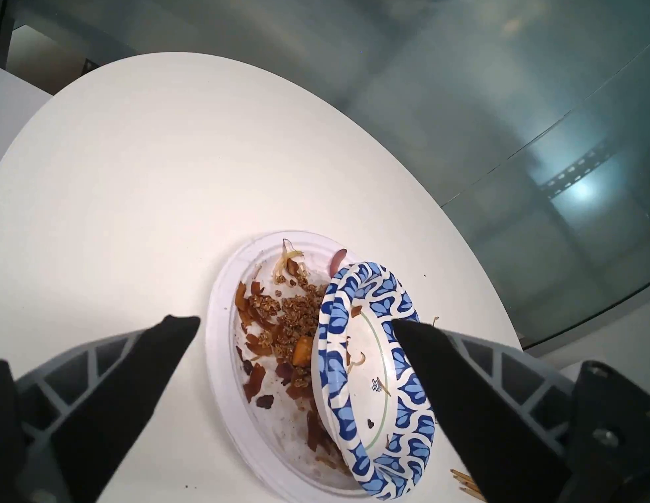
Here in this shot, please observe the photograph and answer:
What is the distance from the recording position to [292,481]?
0.19 metres

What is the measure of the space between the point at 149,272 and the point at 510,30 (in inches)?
35.70

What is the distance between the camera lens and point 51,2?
22.72 inches

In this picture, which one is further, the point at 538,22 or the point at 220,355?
the point at 538,22

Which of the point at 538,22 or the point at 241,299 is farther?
the point at 538,22

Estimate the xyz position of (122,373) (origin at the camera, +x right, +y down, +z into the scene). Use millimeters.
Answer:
(-51, 32, 74)

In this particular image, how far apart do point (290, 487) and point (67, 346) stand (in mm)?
162

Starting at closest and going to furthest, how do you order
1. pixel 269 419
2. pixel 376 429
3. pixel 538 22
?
pixel 269 419, pixel 376 429, pixel 538 22

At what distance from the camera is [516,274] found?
53.27 inches

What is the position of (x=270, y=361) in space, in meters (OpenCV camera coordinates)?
(-0.042, 0.088, 0.253)

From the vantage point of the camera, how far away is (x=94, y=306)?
0.609ft

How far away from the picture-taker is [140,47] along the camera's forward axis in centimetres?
70.8

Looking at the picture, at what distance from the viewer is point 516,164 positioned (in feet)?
3.11

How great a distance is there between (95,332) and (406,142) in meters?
0.91

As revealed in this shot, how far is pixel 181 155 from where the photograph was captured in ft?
1.01

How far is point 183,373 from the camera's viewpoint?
0.674 ft

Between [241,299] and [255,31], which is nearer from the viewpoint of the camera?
[241,299]

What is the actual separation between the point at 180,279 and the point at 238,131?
9.52 inches

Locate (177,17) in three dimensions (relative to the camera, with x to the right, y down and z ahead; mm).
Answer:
(-346, -561, 661)

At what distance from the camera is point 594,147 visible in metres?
0.88

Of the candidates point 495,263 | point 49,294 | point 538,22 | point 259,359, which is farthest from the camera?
point 495,263

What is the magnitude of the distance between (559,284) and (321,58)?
4.517ft

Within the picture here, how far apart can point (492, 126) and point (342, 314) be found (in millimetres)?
883
